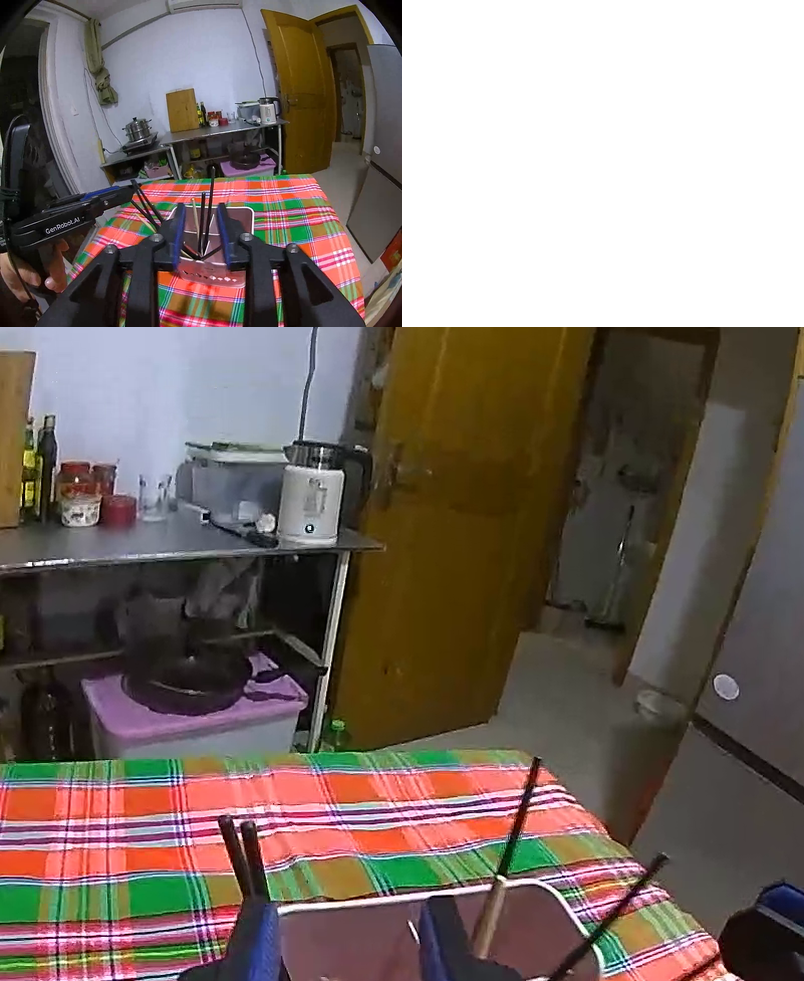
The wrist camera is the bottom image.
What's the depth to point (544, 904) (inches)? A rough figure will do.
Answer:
11 inches from the camera.
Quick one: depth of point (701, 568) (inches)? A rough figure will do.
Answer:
Its depth is about 110 inches.
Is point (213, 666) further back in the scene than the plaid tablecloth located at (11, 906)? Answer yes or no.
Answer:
yes
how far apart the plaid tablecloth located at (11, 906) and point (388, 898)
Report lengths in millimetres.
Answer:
Estimated: 276 millimetres.
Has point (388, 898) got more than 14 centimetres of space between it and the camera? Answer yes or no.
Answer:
yes
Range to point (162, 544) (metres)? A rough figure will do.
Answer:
Looks like 1.25 metres.
